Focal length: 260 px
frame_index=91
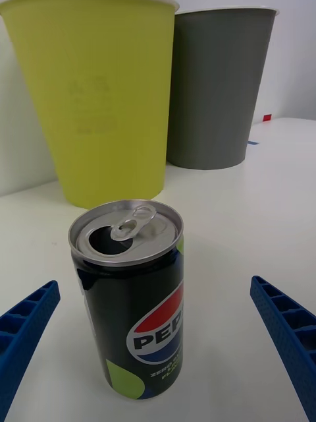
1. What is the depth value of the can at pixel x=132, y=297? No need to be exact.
11 cm
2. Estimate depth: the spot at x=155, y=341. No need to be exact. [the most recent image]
12 cm
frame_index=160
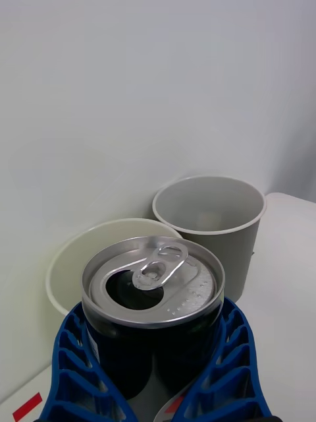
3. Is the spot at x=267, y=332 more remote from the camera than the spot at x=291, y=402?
Yes
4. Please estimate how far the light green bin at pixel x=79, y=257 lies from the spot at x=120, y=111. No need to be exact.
25 cm
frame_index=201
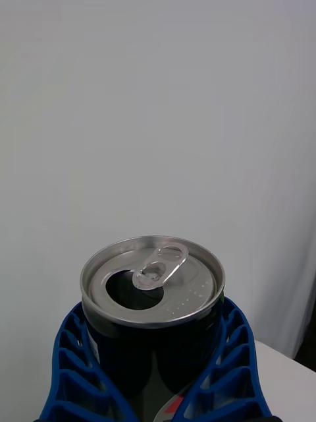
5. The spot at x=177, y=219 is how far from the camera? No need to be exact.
33 cm
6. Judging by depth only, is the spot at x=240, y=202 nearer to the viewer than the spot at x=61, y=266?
No
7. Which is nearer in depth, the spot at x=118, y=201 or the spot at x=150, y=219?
The spot at x=118, y=201
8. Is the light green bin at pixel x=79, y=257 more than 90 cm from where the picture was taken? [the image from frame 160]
No
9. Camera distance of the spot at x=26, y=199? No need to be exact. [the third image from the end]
40 cm
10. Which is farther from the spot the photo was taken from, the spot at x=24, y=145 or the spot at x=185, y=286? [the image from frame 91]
The spot at x=24, y=145
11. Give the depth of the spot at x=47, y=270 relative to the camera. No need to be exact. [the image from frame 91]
25 cm
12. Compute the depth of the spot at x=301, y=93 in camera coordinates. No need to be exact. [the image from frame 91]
83 cm
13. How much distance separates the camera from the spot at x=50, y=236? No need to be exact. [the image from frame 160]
40 cm
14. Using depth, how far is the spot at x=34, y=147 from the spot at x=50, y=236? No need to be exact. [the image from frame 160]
14 cm
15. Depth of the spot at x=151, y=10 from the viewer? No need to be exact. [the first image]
25 cm
